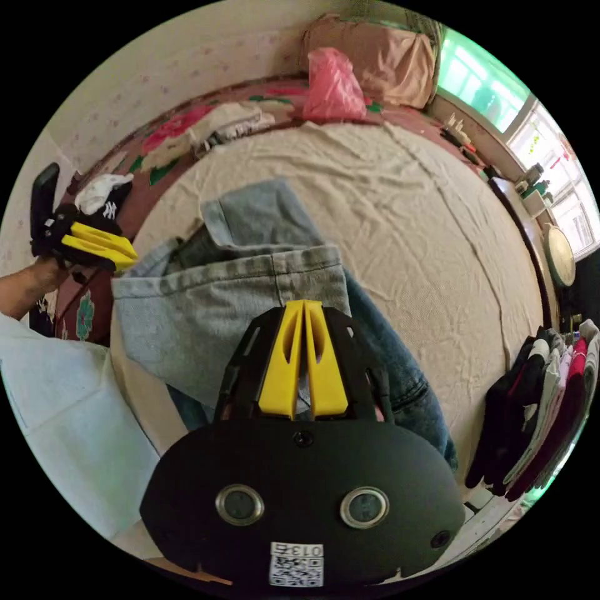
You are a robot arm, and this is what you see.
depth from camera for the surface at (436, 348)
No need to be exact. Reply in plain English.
Close to 22 centimeters.
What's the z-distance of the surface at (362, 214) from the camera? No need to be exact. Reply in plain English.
26 centimeters, roughly.
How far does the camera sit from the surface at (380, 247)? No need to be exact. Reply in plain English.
25 centimeters, roughly.
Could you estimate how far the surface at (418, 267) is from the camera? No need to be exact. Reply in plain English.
Its depth is about 24 centimeters.
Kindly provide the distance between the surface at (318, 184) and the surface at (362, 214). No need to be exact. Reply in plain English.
About 10 centimeters.
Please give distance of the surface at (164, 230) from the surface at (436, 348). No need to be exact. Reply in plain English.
About 51 centimeters, straight-line.
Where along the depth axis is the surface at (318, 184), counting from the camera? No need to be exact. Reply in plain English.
Maybe 27 centimeters.
